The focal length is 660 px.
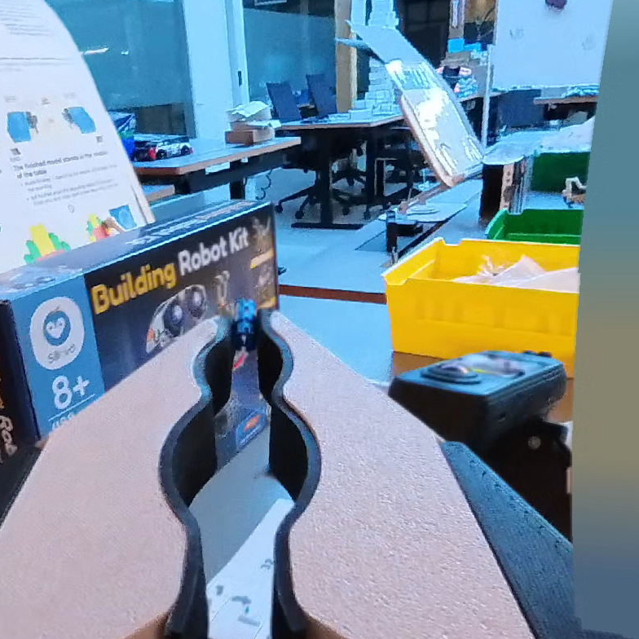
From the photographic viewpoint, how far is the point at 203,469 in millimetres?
103

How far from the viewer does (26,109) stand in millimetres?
551

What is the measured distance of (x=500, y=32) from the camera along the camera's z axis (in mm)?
4043

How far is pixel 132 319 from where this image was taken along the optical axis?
45.4cm

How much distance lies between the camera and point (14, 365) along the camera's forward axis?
367 mm

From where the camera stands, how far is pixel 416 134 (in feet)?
4.989

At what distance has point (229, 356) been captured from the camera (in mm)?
123
